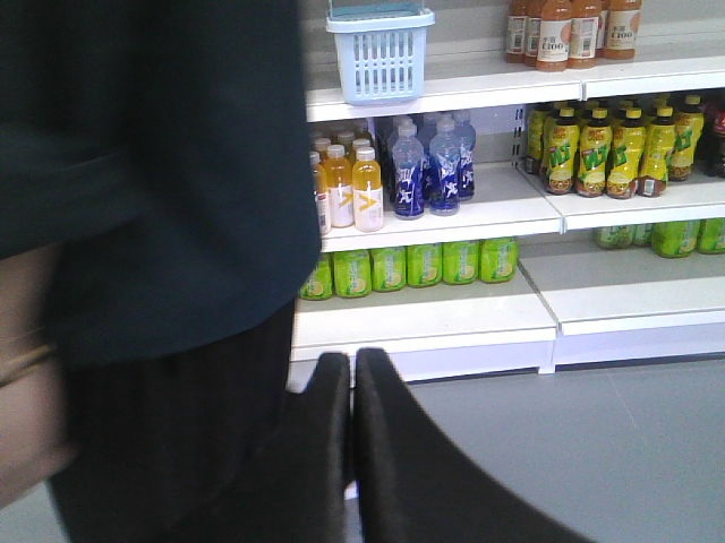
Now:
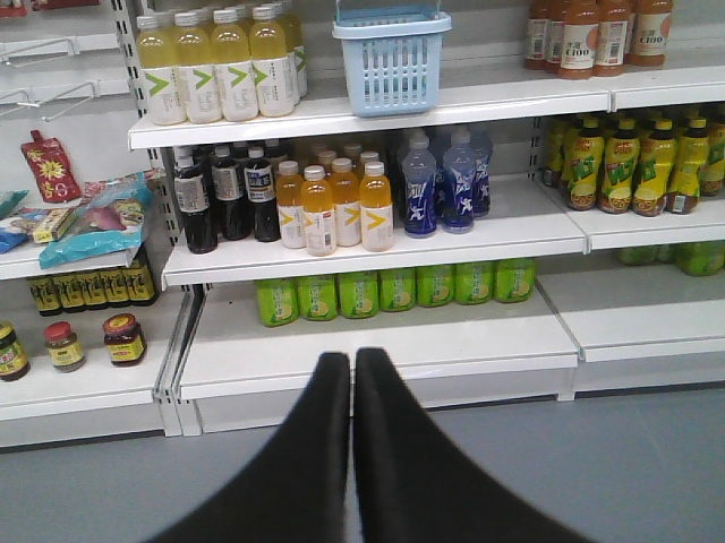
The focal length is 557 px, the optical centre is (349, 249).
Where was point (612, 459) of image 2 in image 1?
[587, 424]
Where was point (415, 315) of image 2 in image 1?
[405, 294]
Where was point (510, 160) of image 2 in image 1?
[494, 149]
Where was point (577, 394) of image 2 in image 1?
[557, 367]
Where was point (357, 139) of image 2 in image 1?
[349, 127]
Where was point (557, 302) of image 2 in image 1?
[539, 282]
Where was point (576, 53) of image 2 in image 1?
[551, 47]
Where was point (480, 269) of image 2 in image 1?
[466, 251]
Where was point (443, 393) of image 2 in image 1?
[433, 366]
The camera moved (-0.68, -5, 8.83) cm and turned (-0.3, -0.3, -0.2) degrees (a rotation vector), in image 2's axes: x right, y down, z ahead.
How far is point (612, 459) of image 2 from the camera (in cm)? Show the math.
In image 1: (587, 424)
Lens distortion: small
With the camera's turn undone = (587, 424) rotated by (0.3, 0.3, 0.2) degrees = (589, 422)
Shift in y = 422 - 459 = -37 px
Pixels from centre = 422 - 249 = 173 px
Depth = (focal length * move down - pixels from centre * move ahead) / shift = (557 * (-5) - 173 * 8.83) / (-37) = (-2785 - 1527.59) / (-37) = -4312.59 / (-37) = 116.6 cm
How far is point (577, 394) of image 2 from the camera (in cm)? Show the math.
In image 1: (557, 367)
Lens distortion: small
With the camera's turn undone = (557, 367) rotated by (0.3, 0.3, 0.2) degrees = (560, 365)
Shift in y = 365 - 394 = -29 px
Pixels from centre = 365 - 249 = 116 px
Depth = (focal length * move down - pixels from centre * move ahead) / shift = (557 * (-5) - 116 * 8.83) / (-29) = (-2785 - 1024.28) / (-29) = -3809.28 / (-29) = 131.4 cm
